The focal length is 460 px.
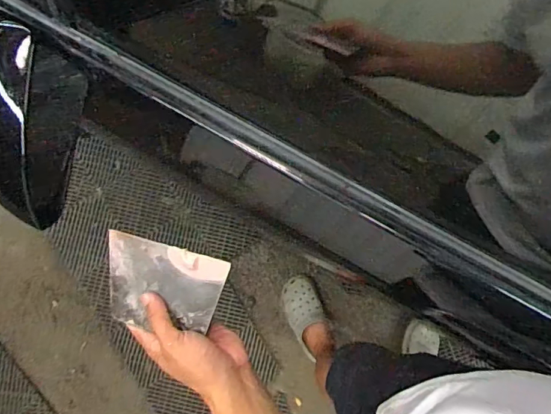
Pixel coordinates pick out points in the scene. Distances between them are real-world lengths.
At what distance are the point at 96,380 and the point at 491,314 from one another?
121.7 cm

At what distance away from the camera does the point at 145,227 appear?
1.426 metres

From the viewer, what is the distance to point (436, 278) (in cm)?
68.5

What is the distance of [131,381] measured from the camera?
1.413 m

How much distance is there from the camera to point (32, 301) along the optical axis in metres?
1.428

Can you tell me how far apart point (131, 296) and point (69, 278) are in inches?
41.73

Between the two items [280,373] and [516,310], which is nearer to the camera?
[516,310]

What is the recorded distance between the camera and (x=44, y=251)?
1.401 m

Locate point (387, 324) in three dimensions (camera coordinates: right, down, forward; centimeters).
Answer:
(35.8, 37.3, 145.9)

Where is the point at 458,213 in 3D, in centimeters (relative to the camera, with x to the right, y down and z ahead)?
(30.4, 1.1, 76.3)

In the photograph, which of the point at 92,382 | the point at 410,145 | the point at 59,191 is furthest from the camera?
the point at 92,382

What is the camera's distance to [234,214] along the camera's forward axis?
4.804 ft

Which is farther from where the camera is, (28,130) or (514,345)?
(514,345)

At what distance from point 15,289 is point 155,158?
59.6cm

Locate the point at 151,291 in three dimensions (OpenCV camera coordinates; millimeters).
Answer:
(-136, 92, 494)

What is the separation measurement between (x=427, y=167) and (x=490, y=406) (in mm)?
425

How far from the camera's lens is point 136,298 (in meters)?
0.502

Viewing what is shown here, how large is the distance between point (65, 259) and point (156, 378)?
0.464 meters

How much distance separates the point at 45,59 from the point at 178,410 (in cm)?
121.9

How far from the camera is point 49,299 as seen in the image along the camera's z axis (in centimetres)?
142.8

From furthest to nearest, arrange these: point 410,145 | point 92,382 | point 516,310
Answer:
point 92,382, point 410,145, point 516,310

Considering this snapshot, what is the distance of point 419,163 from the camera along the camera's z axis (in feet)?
2.525

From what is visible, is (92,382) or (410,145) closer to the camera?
(410,145)
